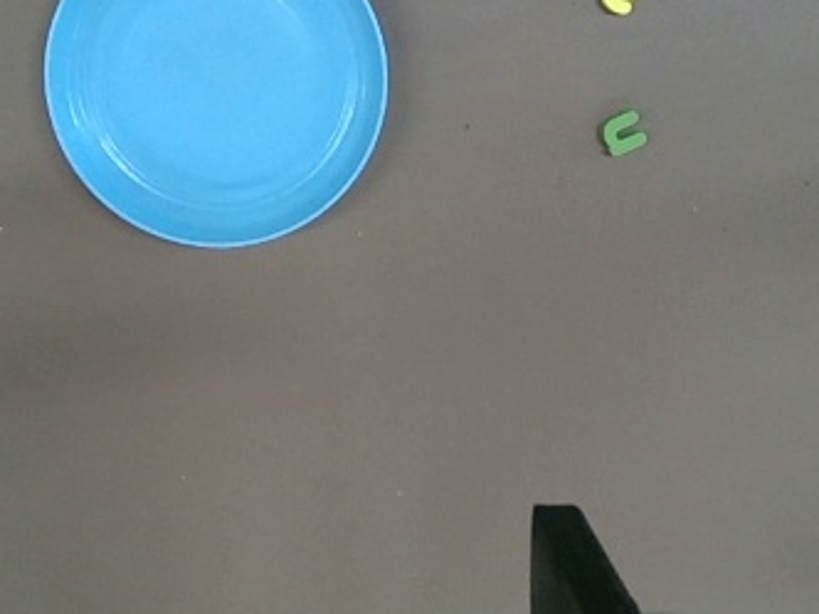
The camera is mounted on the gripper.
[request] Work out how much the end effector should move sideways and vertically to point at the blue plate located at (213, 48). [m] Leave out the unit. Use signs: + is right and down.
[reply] -0.051, -0.099
